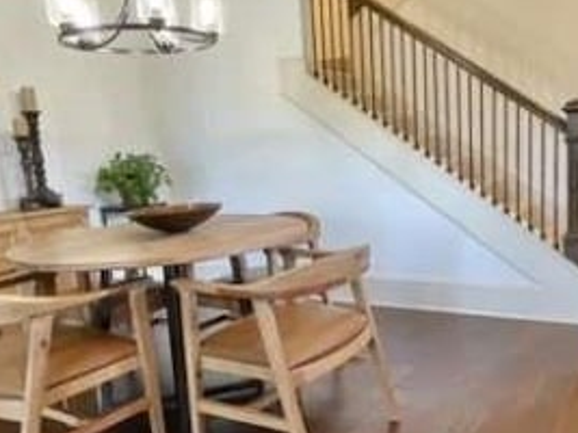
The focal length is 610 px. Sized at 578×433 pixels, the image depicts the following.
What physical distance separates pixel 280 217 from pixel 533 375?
1.33 meters

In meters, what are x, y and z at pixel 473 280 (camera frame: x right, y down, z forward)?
(1.14, 0.39, 3.57)

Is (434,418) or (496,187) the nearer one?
(434,418)

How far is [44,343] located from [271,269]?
1139 millimetres

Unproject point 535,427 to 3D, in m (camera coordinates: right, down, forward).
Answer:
(0.91, 0.78, 2.12)

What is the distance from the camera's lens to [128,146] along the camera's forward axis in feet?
15.5

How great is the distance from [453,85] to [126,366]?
10.1ft

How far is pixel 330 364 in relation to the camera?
2029mm

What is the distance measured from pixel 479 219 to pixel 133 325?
2116 mm

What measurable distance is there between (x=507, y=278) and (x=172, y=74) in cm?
284

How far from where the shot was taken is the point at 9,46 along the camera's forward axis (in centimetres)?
399

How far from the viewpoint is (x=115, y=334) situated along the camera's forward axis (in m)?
2.36

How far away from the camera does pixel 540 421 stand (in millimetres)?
2159

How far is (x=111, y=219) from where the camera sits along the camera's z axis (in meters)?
4.46

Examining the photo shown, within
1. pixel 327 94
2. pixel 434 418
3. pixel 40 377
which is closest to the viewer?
pixel 40 377

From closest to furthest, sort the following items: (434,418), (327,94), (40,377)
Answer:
(40,377), (434,418), (327,94)

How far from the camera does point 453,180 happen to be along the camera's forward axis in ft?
11.7

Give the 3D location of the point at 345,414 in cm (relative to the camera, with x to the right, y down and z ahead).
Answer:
(24, 79, 243)

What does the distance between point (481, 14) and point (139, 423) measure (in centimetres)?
362

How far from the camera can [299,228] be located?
8.17 ft

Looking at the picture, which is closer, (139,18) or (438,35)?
(139,18)

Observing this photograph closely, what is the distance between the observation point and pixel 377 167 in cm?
384
